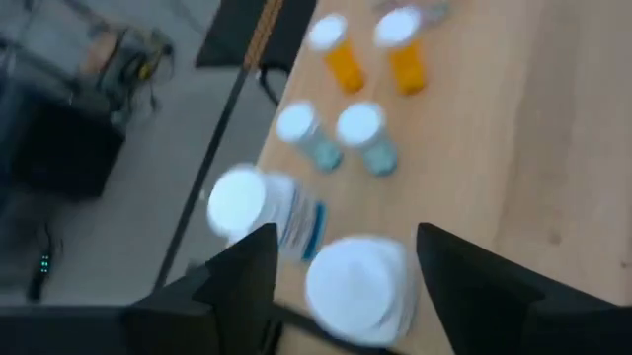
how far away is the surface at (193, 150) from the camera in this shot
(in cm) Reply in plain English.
The surface at (193, 150) appears at a camera distance of 179.7 centimetres.
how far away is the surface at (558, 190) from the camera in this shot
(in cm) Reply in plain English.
The surface at (558, 190) appears at a camera distance of 30.9 centimetres.
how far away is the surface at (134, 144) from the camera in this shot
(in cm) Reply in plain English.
The surface at (134, 144) appears at a camera distance of 205.6 centimetres.
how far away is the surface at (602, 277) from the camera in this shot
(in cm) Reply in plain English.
The surface at (602, 277) appears at a camera distance of 27.4 centimetres.
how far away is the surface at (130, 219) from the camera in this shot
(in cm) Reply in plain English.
The surface at (130, 219) appears at a camera distance of 183.5 centimetres.
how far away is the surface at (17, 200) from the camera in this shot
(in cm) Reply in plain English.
The surface at (17, 200) appears at a camera distance of 234.7 centimetres.
